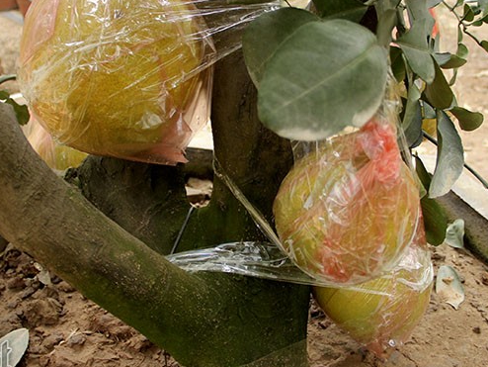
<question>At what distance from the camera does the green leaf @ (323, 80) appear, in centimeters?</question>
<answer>65.7 centimeters</answer>
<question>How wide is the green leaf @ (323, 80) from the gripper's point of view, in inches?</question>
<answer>2.9 inches</answer>
